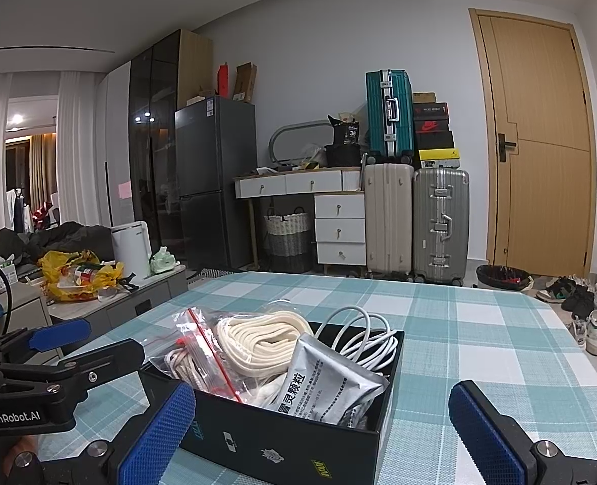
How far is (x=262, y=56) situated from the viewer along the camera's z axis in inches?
99.15

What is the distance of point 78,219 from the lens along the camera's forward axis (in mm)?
2942

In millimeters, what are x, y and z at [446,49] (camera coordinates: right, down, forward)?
(1081, -1575, 1867)

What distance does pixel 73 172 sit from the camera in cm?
282.9

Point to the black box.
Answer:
[288,458]

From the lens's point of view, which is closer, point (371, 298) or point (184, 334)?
point (184, 334)

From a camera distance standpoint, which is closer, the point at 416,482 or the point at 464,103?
the point at 416,482

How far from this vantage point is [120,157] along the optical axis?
288.3cm

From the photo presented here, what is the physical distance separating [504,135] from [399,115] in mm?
877

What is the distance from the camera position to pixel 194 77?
2.56 metres

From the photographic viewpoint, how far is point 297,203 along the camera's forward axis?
8.193ft

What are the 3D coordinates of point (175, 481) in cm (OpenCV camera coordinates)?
(-9.7, 16.8, 16.3)

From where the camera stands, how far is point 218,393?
7.46 inches

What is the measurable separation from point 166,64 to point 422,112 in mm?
2373

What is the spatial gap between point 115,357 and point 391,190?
1.87 meters

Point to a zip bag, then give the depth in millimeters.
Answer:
(202, 352), 205 millimeters

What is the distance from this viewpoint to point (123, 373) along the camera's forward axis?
0.15 m

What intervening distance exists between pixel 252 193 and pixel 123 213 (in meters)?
1.76

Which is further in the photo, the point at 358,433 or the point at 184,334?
the point at 184,334
